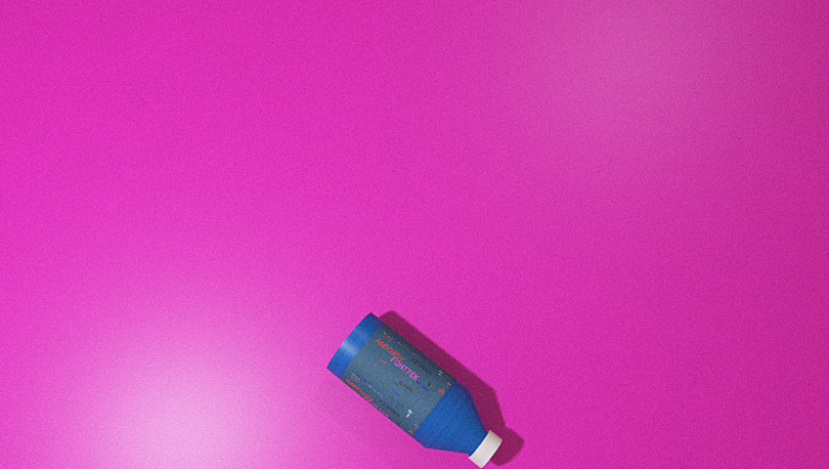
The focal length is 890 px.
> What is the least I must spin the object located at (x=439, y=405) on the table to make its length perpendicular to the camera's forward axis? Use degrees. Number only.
38
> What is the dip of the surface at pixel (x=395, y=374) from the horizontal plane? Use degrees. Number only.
2
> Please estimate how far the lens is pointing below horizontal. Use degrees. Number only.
78
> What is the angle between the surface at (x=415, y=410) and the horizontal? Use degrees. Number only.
22
